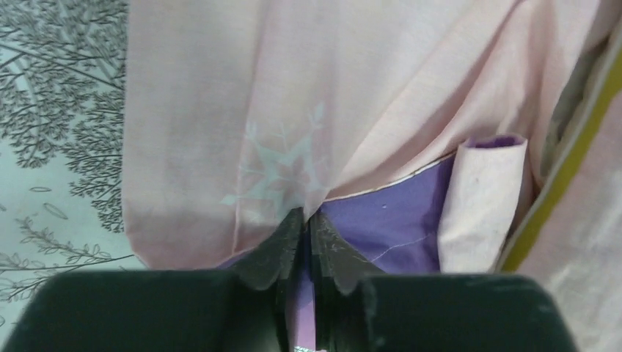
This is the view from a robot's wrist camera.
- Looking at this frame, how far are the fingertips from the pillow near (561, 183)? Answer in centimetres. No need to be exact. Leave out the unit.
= 12
